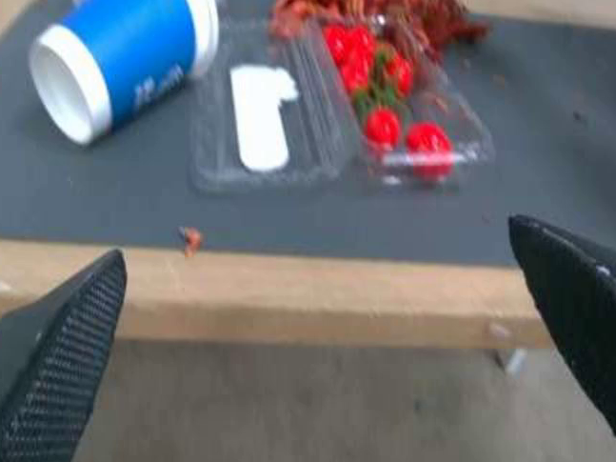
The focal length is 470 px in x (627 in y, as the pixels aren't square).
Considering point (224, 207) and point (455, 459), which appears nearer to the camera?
point (224, 207)

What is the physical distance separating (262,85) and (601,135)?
1.004 ft

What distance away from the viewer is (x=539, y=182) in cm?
36.4

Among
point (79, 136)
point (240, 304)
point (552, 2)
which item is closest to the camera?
point (240, 304)

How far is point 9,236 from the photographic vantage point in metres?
0.246

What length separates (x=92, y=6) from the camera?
0.294 m

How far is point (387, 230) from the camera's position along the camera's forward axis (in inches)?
11.78

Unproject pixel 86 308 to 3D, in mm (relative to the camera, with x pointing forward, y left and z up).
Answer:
(94, 46, -12)

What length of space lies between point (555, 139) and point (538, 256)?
34.6 cm

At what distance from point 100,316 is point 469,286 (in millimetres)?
225

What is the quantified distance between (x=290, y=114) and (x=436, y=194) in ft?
0.392

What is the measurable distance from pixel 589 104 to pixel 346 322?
36.4 centimetres

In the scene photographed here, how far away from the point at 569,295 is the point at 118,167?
270 millimetres

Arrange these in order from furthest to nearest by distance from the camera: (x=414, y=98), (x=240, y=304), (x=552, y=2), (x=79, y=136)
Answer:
(x=552, y=2) > (x=414, y=98) > (x=79, y=136) > (x=240, y=304)

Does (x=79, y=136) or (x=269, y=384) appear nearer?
(x=79, y=136)

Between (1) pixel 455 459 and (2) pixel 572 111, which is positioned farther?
(1) pixel 455 459

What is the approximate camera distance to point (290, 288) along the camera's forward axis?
0.839 ft

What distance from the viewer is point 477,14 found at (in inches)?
24.57

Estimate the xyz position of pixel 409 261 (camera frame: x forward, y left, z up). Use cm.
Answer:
(28.2, -6.0, -1.4)

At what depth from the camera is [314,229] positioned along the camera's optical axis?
0.289m

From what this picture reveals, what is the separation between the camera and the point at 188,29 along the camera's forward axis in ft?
1.089

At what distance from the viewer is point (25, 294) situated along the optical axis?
226 mm

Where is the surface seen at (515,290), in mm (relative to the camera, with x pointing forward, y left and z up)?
(281, -120, -26)
